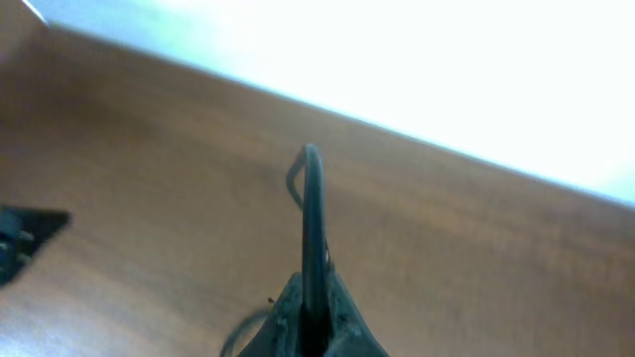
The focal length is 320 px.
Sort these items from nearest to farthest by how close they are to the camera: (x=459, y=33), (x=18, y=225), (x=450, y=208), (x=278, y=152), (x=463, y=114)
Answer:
1. (x=18, y=225)
2. (x=459, y=33)
3. (x=463, y=114)
4. (x=450, y=208)
5. (x=278, y=152)

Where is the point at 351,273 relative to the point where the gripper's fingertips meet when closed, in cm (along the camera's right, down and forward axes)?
(5.8, 11.6, 41.0)

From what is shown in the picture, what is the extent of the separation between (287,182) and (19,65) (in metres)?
0.71

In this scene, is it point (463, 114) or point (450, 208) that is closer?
point (463, 114)

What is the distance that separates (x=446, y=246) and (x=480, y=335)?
0.433 feet

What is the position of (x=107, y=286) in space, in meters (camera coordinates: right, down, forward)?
(-0.335, 0.176, 0.516)

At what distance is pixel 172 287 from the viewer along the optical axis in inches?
20.08

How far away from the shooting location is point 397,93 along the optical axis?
511 mm

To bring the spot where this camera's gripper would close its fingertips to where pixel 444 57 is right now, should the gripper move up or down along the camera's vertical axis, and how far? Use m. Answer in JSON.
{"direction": "up", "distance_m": 0.192}

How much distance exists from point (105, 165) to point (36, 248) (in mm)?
387

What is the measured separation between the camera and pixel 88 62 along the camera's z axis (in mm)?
737

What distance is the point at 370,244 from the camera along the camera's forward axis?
522mm

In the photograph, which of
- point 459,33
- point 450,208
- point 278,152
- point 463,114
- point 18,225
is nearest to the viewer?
point 18,225

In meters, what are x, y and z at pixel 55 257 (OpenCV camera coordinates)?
(-0.441, 0.136, 0.541)

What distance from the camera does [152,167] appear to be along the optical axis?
607 millimetres

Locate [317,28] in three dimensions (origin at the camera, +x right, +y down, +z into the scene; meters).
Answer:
(0.003, -0.215, 0.463)

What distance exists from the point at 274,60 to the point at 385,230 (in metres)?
0.35

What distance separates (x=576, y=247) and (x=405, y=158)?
0.30m

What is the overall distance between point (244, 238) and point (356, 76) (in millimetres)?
321

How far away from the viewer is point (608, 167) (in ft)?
1.52

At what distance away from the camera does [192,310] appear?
49.3cm

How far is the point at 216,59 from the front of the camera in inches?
24.82

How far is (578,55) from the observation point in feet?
1.14

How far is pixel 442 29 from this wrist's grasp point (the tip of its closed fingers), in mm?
393

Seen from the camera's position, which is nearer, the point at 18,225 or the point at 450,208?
the point at 18,225

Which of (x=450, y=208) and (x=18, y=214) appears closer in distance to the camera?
(x=18, y=214)

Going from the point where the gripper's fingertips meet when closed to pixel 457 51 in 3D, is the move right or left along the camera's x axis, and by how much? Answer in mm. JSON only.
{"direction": "right", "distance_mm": 180}
